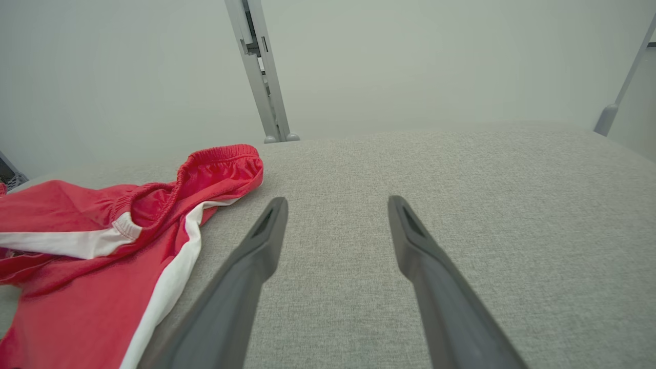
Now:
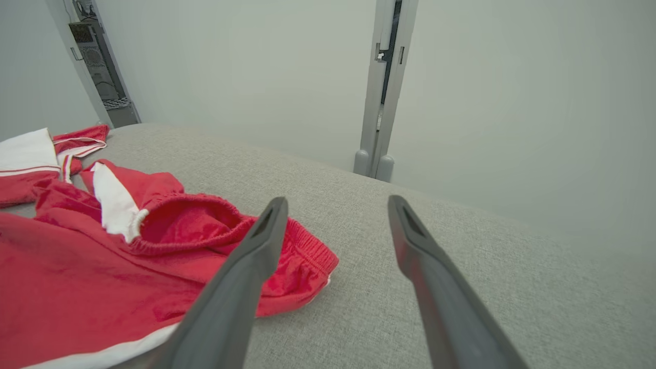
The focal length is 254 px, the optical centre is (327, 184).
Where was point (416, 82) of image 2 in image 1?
[286, 63]
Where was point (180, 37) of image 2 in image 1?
[53, 91]
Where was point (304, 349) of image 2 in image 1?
[221, 241]
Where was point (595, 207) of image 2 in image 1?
[452, 114]
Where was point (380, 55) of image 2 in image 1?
[248, 50]
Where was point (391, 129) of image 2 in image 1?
[284, 109]
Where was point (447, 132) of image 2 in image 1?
[327, 96]
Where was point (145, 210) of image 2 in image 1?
moved
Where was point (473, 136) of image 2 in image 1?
[346, 92]
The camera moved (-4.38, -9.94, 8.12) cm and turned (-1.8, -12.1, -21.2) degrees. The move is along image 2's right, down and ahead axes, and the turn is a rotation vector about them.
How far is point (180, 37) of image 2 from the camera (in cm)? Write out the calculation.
In image 1: (53, 91)
Lens distortion: too large to triangulate
Estimated depth ~ 74.4 cm
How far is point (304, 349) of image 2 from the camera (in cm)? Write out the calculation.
In image 1: (221, 241)
Lens distortion: small
With the camera's turn undone = (221, 241) rotated by (1.8, 12.1, 21.2) degrees = (268, 200)
Disparity in y = 200 - 349 = -149 px
Pixels from centre = 200 - 184 = 16 px
Depth = (focal length * move down - pixels from centre * move ahead) / disparity = (254 * (-9.94) - 16 * 8.12) / (-149) = (-2524.76 - 129.92) / (-149) = -2654.68 / (-149) = 17.8 cm
